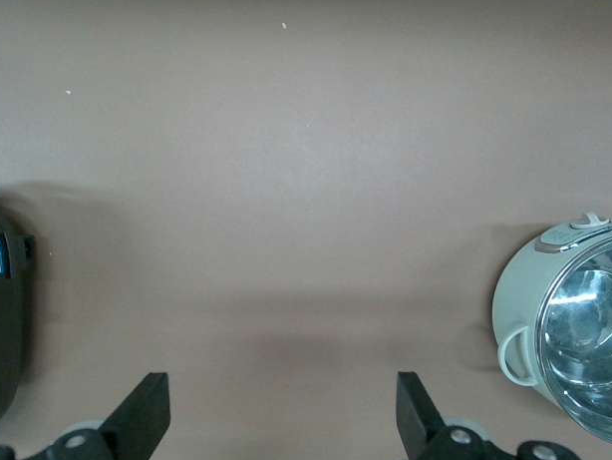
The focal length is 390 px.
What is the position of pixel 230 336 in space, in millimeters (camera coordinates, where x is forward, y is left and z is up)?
(582, 114, -161)

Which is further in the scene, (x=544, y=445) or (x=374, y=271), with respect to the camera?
(x=374, y=271)

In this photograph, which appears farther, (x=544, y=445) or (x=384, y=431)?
(x=384, y=431)

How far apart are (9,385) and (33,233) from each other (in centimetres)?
21.9

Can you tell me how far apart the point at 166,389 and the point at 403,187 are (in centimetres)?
46.3

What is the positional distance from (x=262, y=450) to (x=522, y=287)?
1.462ft

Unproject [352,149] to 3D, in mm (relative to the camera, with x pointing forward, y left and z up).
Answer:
(560, -67, 117)

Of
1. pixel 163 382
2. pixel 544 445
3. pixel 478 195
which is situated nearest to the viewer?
pixel 544 445

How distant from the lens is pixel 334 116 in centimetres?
55.9

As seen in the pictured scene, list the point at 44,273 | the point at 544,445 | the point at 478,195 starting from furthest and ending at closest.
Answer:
the point at 44,273, the point at 478,195, the point at 544,445

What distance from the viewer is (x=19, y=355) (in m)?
0.55

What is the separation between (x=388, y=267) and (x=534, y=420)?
0.32m

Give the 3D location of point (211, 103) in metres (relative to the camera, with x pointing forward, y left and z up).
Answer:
(0.567, 0.138, 0.185)

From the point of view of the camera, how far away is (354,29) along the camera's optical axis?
552 millimetres

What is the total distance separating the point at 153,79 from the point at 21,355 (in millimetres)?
474

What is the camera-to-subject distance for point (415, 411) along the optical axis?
0.394 ft

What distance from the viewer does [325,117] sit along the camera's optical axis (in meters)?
0.56

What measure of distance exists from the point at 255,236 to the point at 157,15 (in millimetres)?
353

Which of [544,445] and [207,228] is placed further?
[207,228]

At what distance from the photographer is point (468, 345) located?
0.57 m

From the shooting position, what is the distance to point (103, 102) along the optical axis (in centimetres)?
57.5

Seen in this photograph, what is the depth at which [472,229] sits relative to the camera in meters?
0.56

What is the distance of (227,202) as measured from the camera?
573 millimetres
